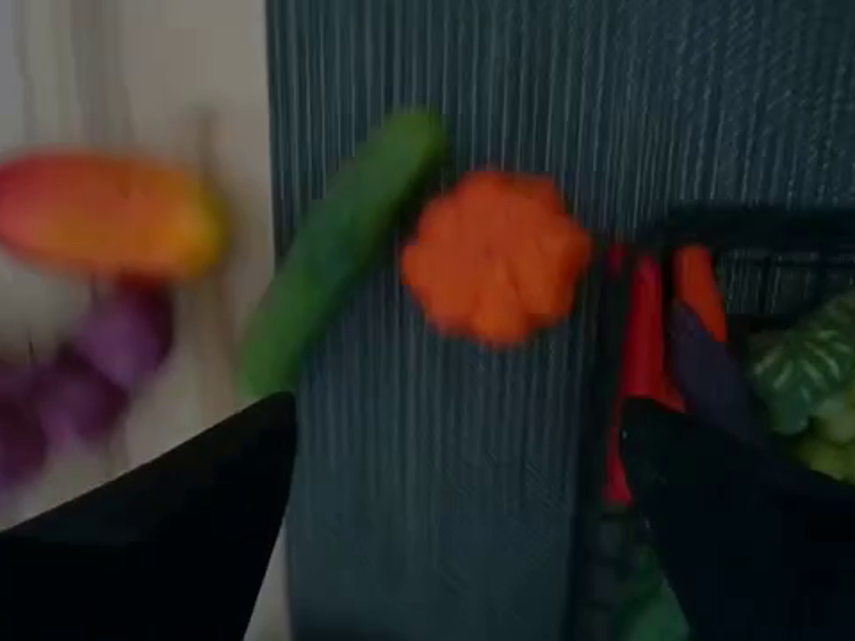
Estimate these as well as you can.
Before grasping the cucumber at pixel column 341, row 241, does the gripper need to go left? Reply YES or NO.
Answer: YES
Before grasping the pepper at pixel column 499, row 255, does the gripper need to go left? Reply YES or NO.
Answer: NO
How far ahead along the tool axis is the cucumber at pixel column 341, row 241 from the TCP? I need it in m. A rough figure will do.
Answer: 0.16 metres
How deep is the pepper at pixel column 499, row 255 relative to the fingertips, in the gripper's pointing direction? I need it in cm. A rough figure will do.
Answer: 13 centimetres
